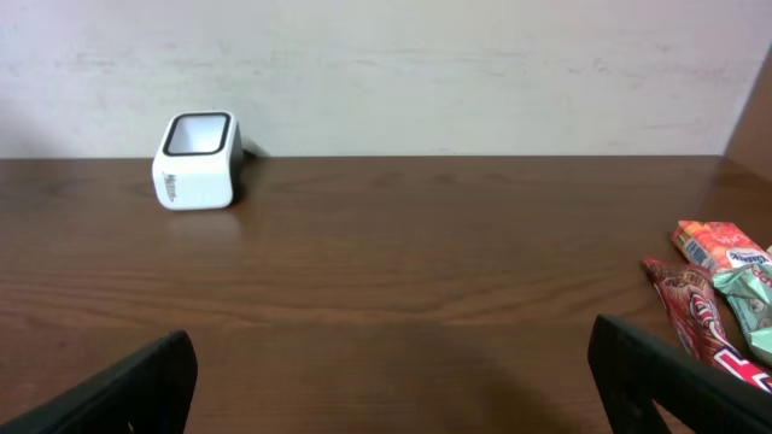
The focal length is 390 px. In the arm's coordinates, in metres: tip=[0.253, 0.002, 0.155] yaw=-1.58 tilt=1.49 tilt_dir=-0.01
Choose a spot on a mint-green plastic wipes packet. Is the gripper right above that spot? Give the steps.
Mint-green plastic wipes packet: pixel (743, 283)
Spot straight below the gripper: below the picture
Gap right in the picture ≈ 0.300 m
Gap up in the picture ≈ 0.192 m
Picture right, in the arm's axes = (cos(yaw), sin(yaw)) = (cos(-1.58), sin(-1.58)) = (-0.009, -1.000)
Picture up, in the arm's axes = (-sin(yaw), cos(yaw)) = (1.000, -0.009)
Move = gap right · picture right + gap up · picture up = 0.300 · (-0.009, -1.000) + 0.192 · (1.000, -0.009) = (0.189, -0.302) m
New position = tip + move = (0.253, 0.002) + (0.189, -0.302) = (0.442, -0.300) m
Length of the move = √(0.189² + (-0.302)²) = 0.356 m
Lined up (within 0.02 m)? 0.356 ≥ 0.02, so no
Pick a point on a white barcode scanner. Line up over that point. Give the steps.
White barcode scanner: pixel (197, 163)
Spot straight below the gripper: below the picture
Gap right in the picture ≈ -0.218 m
Gap up in the picture ≈ 0.358 m
Picture right, in the arm's axes = (cos(yaw), sin(yaw)) = (cos(-1.58), sin(-1.58)) = (-0.009, -1.000)
Picture up, in the arm's axes = (-sin(yaw), cos(yaw)) = (1.000, -0.009)
Move = gap right · picture right + gap up · picture up = -0.218 · (-0.009, -1.000) + 0.358 · (1.000, -0.009) = (0.360, 0.215) m
New position = tip + move = (0.253, 0.002) + (0.360, 0.215) = (0.613, 0.217) m
Length of the move = √(0.360² + 0.215²) = 0.419 m
Lined up already (within 0.02 m)? 0.419 ≥ 0.02, so no
